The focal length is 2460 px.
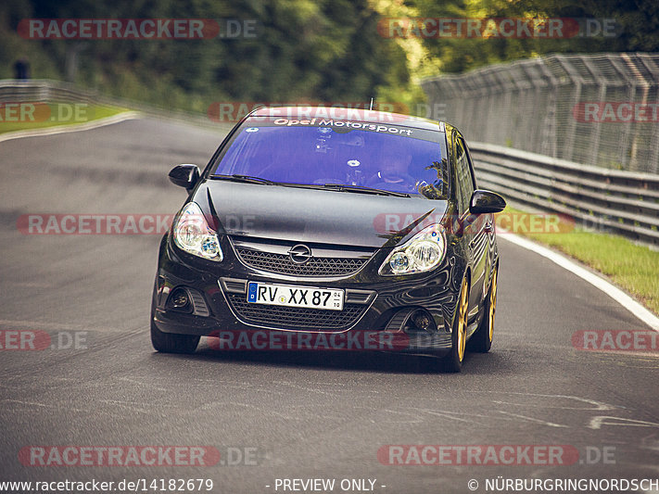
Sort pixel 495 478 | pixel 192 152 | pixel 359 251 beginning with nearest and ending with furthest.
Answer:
pixel 495 478
pixel 359 251
pixel 192 152

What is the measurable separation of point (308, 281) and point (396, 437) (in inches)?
120

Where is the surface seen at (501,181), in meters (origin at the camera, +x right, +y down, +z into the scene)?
(3.42, -1.30, 48.85)

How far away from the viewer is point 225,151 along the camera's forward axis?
56.5 feet

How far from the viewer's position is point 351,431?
11.8 metres

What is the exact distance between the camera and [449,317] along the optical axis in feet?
48.8

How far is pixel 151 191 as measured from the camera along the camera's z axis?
47.2m

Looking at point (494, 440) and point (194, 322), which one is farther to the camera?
point (194, 322)

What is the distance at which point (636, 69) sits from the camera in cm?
3651

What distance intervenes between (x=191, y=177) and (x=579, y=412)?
15.7 feet

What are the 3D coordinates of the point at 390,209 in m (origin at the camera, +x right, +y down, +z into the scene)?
(0.38, -0.23, 15.40)

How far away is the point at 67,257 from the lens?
2767 centimetres

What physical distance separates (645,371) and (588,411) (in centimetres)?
292

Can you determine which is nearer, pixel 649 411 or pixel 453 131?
pixel 649 411

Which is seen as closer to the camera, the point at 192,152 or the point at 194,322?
the point at 194,322

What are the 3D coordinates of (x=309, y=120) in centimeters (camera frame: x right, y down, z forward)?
(-15, -91, 1780)

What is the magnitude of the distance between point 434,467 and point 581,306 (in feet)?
38.9

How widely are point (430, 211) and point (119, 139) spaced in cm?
6314

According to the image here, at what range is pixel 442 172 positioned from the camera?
54.8 ft

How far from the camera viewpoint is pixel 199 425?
465 inches

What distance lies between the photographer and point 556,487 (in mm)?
10111

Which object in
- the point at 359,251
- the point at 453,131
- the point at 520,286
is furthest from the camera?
the point at 520,286

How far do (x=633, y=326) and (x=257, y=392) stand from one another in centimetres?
709
